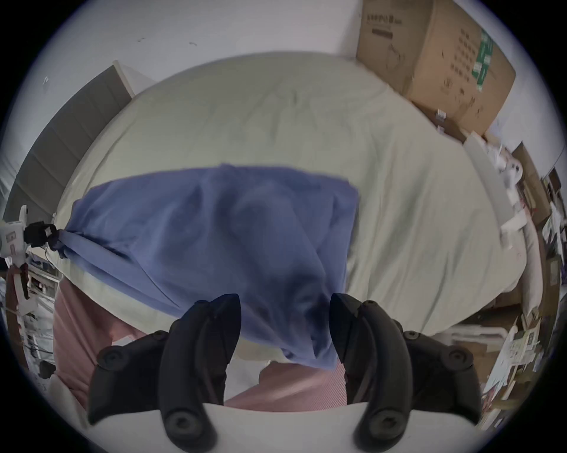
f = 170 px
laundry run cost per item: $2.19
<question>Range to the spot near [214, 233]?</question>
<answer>8.0 inches</answer>
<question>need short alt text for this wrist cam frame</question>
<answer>Black gripper fingers in front of a crumpled piece of fabric on a sheet-covered surface, with a box and clutter behind.</answer>
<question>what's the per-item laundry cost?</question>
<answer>$2.19 per item</answer>
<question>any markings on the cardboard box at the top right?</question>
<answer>Dark printing and a green-and-white label</answer>
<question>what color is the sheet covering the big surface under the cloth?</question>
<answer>The sheet is a pale cream color with a slight green tint.</answer>
